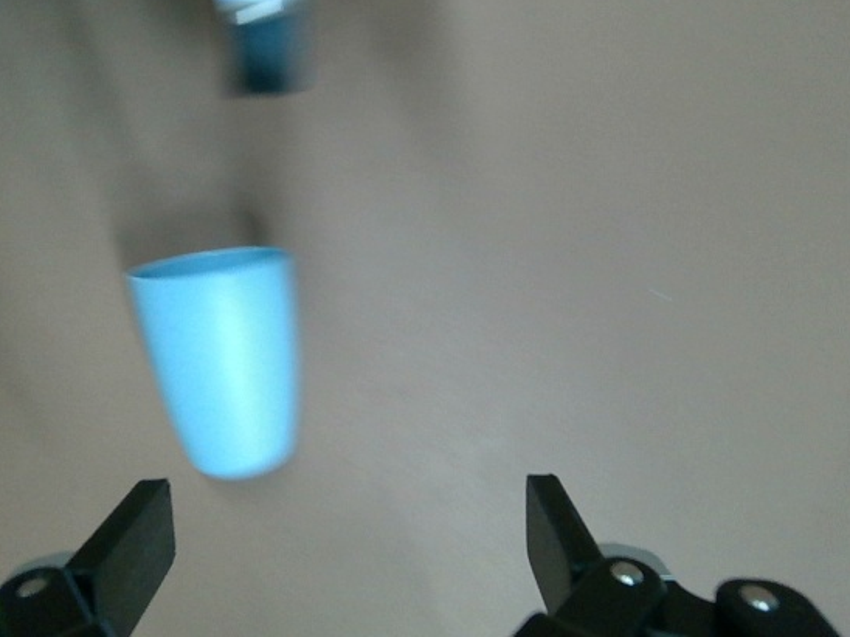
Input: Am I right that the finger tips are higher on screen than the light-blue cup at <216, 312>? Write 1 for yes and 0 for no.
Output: 0.
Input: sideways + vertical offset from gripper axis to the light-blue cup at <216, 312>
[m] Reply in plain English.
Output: The sideways and vertical offset from the gripper's axis to the light-blue cup at <216, 312> is 0.07 meters left and 0.03 meters up.
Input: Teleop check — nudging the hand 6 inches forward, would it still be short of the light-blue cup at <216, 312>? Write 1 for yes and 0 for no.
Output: 0
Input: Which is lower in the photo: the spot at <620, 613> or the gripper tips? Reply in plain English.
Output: In the photo, the spot at <620, 613> appears lower than the gripper tips.
